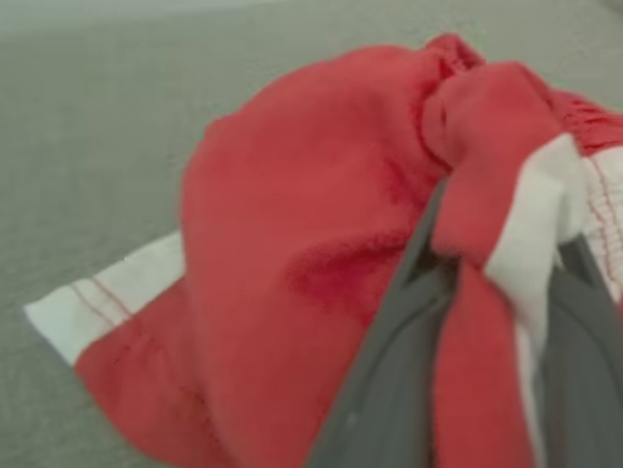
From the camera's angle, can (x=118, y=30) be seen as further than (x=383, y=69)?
Yes

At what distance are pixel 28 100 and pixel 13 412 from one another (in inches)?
5.13

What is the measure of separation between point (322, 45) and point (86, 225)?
5.38 inches

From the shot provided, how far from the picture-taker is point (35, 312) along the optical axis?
7.32 inches

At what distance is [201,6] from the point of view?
463mm

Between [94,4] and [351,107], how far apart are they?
1.178ft

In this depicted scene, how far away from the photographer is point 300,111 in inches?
5.70

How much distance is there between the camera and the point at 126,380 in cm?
17.0

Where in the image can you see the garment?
[310, 225]

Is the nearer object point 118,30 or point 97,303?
point 97,303

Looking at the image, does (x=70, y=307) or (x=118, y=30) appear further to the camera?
(x=118, y=30)

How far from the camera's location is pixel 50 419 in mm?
166

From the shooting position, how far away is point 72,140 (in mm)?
236

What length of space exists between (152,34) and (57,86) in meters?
0.052

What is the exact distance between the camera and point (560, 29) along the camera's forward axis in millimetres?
307

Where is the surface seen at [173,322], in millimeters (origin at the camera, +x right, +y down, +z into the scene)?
(-34, 23, 178)

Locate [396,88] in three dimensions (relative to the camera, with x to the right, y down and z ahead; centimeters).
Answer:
(1.8, -3.2, 13.1)

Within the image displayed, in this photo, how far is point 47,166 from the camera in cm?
22.6
